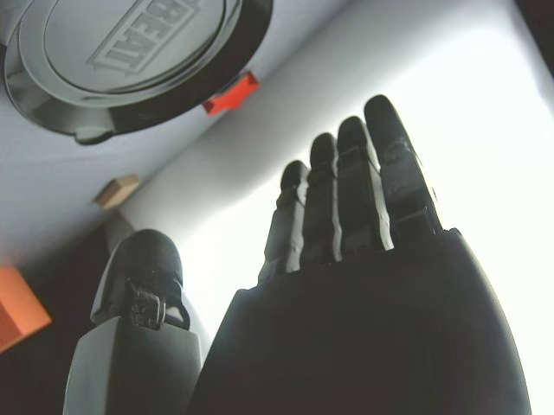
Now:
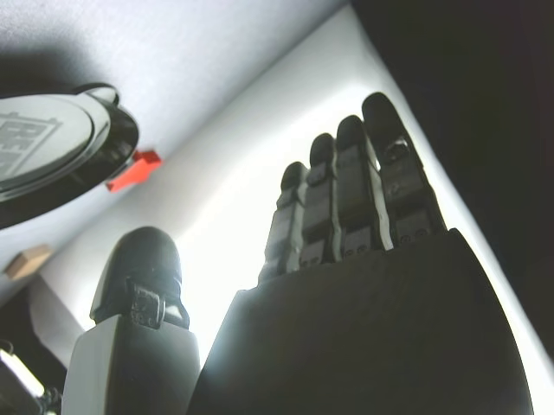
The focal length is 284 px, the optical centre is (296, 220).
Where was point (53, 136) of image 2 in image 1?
[188, 25]
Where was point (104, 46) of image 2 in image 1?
out of view
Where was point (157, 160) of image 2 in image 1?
[255, 82]
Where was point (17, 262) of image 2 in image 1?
[110, 189]
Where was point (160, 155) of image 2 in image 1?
[257, 77]
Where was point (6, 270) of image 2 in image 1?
[97, 198]
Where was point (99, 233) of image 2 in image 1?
[181, 168]
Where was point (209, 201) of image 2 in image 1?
[295, 136]
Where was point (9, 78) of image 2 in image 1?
out of view
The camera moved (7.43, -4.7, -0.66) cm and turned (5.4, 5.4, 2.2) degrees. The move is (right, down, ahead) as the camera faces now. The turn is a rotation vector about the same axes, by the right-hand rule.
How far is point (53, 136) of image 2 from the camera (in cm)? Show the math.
Match in image 1: (188, 25)
Lens distortion: small
With the camera's turn undone = (188, 25) rotated by (-5.4, -5.4, -2.2) degrees = (157, 60)
Disparity in x = 157 - 53 = 104 px
Pixels from centre = 157 - 296 = -139 px
Depth = (focal length * move right - pixels from centre * move ahead) / disparity = (284 * 7.43 - (-139) * (-0.66)) / 104 = (2110.12 - 91.74) / 104 = 2018.38 / 104 = 19.4 cm
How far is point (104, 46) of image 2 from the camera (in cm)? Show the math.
Match in image 1: out of view, so can't triangulate
Depth ≈ 15.6 cm
